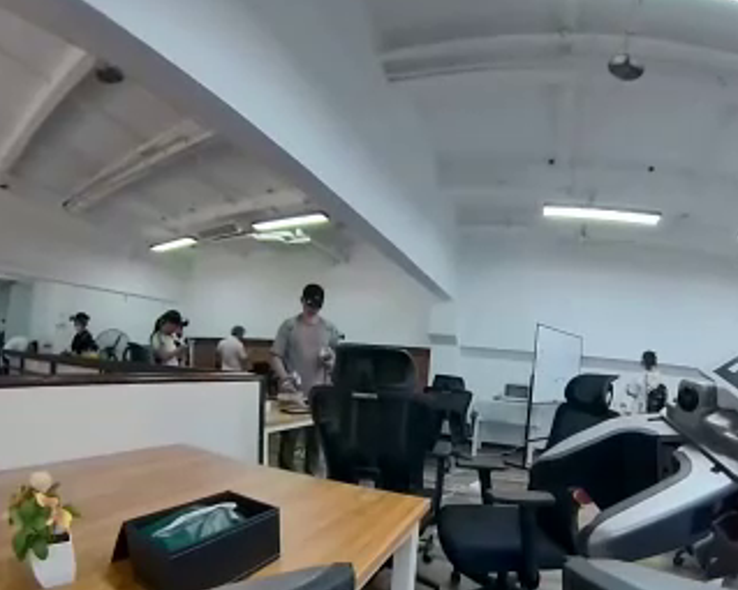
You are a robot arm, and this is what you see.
The depth of the spot at pixel (653, 445) is 0.17 metres.
The distance from the camera to the spot at pixel (507, 352) is 4.42 metres.
The additional distance from the camera to the spot at pixel (146, 315), beyond the spot at pixel (676, 329), is 2.78 metres.
Ranking the spot at pixel (170, 193) and the spot at pixel (176, 257) by depth, the farther comes out as the spot at pixel (176, 257).
The distance separating the spot at pixel (146, 315) and the spot at pixel (285, 304) is roughly 2.71 metres.
